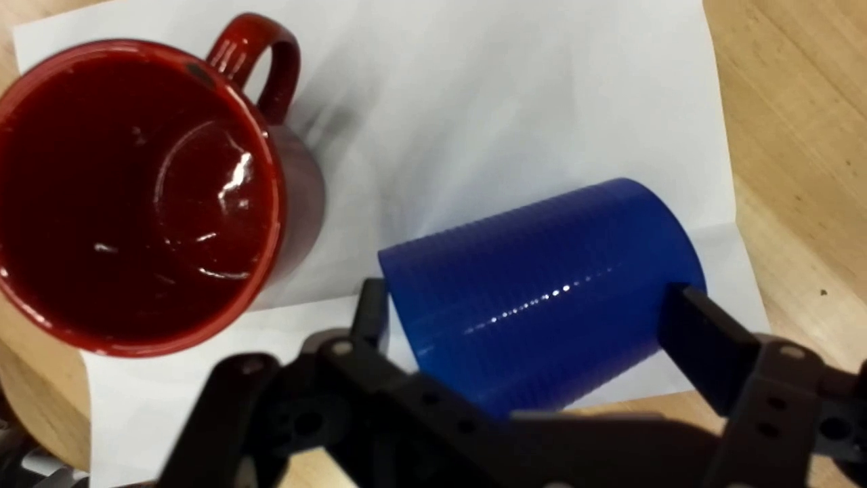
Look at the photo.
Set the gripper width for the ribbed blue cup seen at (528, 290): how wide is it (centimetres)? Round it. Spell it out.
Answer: six centimetres
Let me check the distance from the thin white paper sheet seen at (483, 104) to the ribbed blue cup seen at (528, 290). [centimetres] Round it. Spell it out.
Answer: eleven centimetres
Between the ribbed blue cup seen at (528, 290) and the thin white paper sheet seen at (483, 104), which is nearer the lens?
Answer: the ribbed blue cup
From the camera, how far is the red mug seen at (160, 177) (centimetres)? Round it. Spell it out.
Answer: twenty-one centimetres
